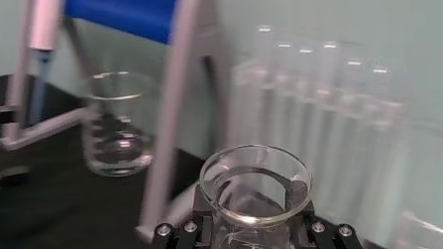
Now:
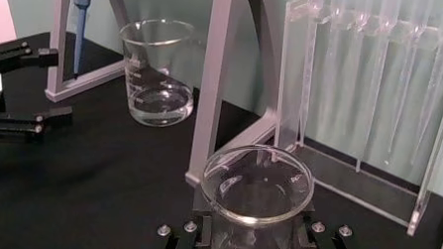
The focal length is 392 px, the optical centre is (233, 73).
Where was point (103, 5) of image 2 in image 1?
[66, 52]
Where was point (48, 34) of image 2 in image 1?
[8, 77]
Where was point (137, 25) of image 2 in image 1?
[98, 76]
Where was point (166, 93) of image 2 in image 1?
[124, 143]
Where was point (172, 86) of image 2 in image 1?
[130, 136]
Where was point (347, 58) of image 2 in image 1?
[292, 116]
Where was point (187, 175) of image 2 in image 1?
[138, 228]
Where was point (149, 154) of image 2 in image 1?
[103, 206]
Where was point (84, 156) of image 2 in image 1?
[38, 209]
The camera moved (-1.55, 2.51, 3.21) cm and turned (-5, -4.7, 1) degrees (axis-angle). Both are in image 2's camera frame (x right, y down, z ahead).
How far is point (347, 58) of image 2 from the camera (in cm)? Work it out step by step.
Match in image 1: (292, 116)
Lens distortion: small
With the camera's turn undone = (292, 116) rotated by (5, 4.7, -1) degrees = (325, 81)
Shift in y = 81 - 58 = 23 px
Pixels from centre = 81 - 73 = 8 px
Depth = (focal length * move down - pixels from centre * move ahead) / shift = (392 * 2.51 - 8 * 3.21) / 23 = (983.92 - 25.68) / 23 = 958.24 / 23 = 41.7 cm
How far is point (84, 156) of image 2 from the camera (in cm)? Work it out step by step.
Match in image 1: (38, 209)
Lens distortion: small
With the camera's turn undone = (38, 209) rotated by (5, 4.7, -1) degrees = (83, 171)
Shift in y = 171 - 156 = 15 px
Pixels from centre = 171 - 73 = 98 px
Depth = (focal length * move down - pixels from centre * move ahead) / shift = (392 * 2.51 - 98 * 3.21) / 15 = (983.92 - 314.58) / 15 = 669.34 / 15 = 44.6 cm
